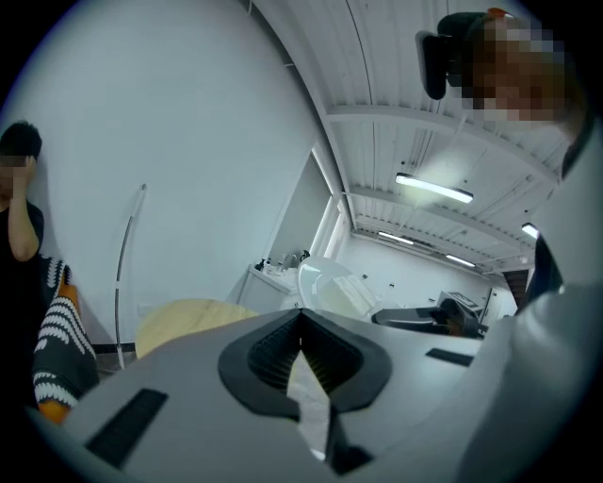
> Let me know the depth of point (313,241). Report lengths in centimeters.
291.0 cm
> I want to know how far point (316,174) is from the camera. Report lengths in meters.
2.215 m
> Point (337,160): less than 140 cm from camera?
no
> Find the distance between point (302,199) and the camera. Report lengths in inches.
82.1 in
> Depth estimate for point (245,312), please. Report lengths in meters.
0.676 m
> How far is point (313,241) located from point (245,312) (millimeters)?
2329 mm
